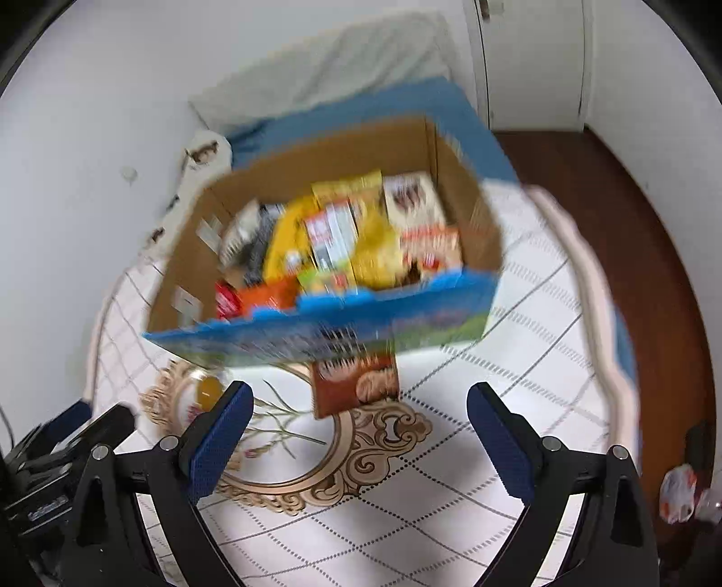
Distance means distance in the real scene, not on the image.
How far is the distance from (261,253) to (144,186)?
115.1 cm

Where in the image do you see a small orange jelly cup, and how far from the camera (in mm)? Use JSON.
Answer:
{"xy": [209, 392], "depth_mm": 289}

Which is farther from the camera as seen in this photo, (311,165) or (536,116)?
(536,116)

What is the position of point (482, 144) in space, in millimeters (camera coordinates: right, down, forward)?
(440, -560, 793)

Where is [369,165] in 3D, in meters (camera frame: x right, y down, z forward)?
(0.017, -0.180, 0.332)

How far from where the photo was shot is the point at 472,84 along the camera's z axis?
1095 mm

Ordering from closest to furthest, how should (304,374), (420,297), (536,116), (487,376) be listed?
(420,297), (487,376), (304,374), (536,116)

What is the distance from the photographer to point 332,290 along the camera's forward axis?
293 mm

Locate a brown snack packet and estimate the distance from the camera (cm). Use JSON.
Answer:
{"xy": [356, 384], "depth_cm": 26.9}

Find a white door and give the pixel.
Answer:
(533, 62)

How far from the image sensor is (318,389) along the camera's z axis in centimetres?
27.8

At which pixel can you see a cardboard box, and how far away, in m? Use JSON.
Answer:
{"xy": [397, 140], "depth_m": 0.301}

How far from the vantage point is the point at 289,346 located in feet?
0.81

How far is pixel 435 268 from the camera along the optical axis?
0.849 ft

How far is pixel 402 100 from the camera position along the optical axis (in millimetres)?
1026

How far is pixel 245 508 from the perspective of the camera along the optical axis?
0.797 ft

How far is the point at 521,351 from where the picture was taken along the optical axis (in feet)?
0.75

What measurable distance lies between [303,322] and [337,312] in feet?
0.10

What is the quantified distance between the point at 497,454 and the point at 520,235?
285 millimetres

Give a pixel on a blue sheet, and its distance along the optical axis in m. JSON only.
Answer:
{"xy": [361, 108], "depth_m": 1.081}

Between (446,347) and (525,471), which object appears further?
(446,347)

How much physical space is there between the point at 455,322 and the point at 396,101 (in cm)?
125.4
